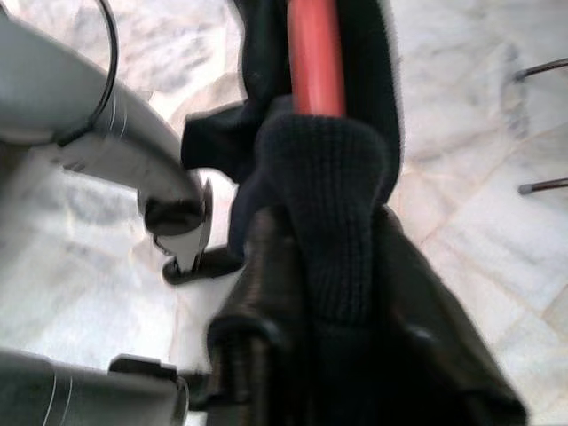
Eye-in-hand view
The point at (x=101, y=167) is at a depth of 34.6 cm.
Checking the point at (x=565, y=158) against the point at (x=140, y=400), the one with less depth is the point at (x=140, y=400).
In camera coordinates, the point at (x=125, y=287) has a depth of 80.4 cm.
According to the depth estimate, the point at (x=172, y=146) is 39.4 cm from the camera.
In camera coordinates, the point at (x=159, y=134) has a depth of 37.1 cm.
